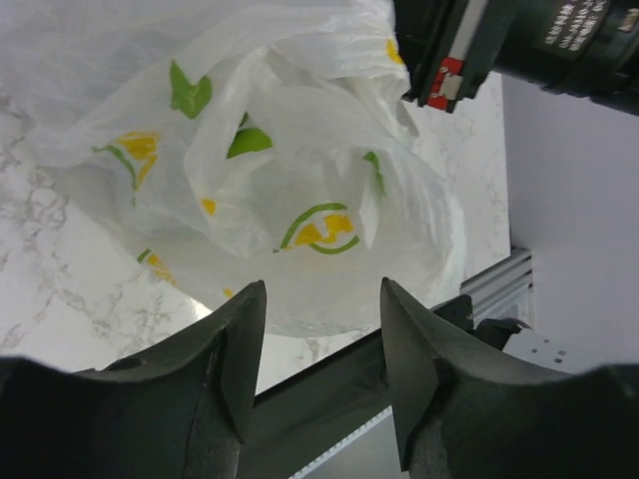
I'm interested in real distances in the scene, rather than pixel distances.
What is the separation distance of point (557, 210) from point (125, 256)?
0.701 m

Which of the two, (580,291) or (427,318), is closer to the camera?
(427,318)

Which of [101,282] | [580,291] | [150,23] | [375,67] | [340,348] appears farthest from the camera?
[580,291]

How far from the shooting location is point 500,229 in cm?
69.6

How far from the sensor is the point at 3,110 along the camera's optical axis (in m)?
0.287

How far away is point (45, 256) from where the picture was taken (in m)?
0.313

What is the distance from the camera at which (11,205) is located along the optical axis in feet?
0.974

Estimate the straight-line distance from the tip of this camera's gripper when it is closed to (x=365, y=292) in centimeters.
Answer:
6.3

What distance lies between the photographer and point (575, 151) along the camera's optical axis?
65.1 centimetres

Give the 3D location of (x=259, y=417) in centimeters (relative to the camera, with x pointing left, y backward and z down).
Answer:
(7.5, -44.3, 20.1)

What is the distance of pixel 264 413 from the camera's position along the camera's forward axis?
446 mm

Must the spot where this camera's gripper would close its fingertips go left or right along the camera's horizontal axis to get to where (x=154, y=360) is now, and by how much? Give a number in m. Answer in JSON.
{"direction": "left", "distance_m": 0.032}

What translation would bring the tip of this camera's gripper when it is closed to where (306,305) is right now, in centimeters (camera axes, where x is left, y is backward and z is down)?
(0.9, -7.4, 1.8)

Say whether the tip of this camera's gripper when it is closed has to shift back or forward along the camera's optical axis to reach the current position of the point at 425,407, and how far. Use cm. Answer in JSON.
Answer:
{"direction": "back", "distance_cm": 6.5}

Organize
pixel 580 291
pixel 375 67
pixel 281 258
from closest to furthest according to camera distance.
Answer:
pixel 375 67, pixel 281 258, pixel 580 291

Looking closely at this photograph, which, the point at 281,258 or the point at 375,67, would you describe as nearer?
the point at 375,67

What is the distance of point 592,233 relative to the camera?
2.185 ft

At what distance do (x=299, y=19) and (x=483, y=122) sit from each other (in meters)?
0.575

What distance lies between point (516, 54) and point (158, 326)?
355 millimetres

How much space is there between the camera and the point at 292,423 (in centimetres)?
47.0

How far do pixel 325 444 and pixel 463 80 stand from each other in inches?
19.05

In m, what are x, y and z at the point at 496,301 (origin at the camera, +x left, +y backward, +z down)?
(-0.311, -0.708, 0.110)

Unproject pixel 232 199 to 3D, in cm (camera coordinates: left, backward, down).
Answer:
(4.6, -19.1, -2.1)

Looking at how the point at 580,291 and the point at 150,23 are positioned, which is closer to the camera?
the point at 150,23

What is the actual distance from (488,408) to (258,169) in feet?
0.504

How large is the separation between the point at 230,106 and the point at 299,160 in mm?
33

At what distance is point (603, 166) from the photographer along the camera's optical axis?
62.4 centimetres
